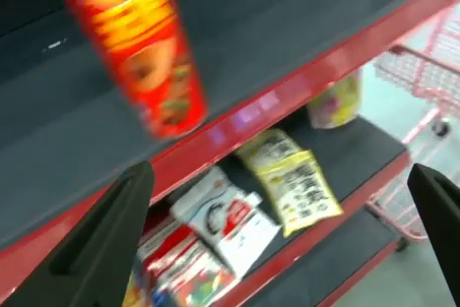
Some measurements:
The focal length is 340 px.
(1) Identify whichever of the yellow packet at (305, 203) and the red chip can at (133, 29) lies farther from the camera.
Solution: The yellow packet.
(2) Before I do anything, I need to know how wide the yellow packet at (305, 203) is.
Solution: About 13.3 cm.
(3) The red chip can at (133, 29) from the yellow packet at (305, 203), distance?
Solution: About 54.2 cm.
